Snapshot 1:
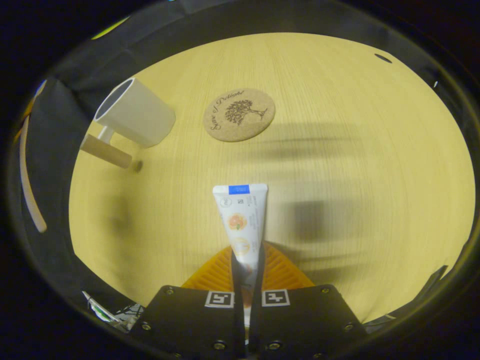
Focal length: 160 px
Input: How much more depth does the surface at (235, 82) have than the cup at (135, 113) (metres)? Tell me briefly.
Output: Looks like 0.062m.
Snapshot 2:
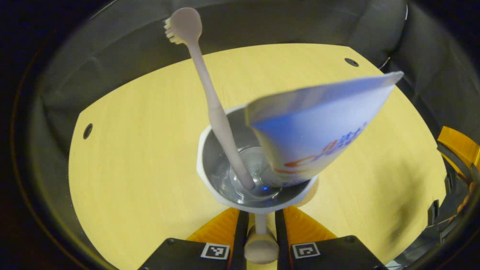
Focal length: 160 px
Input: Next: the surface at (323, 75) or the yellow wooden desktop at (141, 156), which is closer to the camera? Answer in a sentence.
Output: The yellow wooden desktop at (141, 156) is the nearer one.
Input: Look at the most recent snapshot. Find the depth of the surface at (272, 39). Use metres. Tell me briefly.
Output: Depth: 0.417m.
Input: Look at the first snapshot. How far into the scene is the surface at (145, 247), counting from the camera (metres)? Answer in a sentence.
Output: It's roughly 0.178m from the lens.
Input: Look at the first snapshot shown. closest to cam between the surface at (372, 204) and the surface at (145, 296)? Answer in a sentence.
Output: The closer one is the surface at (372, 204).
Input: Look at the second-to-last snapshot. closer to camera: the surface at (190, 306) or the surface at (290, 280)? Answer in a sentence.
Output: Pretty sure it's the surface at (190, 306).
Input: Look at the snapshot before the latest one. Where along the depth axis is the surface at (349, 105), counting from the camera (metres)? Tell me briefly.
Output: Maybe 0.153m.
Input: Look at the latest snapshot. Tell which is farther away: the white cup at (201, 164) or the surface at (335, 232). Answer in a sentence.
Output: The farther one is the surface at (335, 232).
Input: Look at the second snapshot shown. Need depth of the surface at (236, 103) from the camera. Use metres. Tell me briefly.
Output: About 0.336m.
